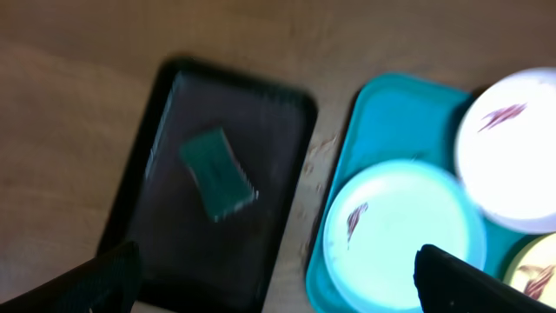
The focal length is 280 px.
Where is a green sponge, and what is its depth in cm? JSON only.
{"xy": [219, 172], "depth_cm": 34.0}
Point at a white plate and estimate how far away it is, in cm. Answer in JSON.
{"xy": [512, 148], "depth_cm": 34.1}
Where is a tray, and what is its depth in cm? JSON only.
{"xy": [391, 114], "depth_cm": 34.9}
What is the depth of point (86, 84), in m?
0.35
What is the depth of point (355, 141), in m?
0.35
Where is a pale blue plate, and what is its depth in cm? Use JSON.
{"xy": [400, 229], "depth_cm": 33.8}
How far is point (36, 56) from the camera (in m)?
0.35
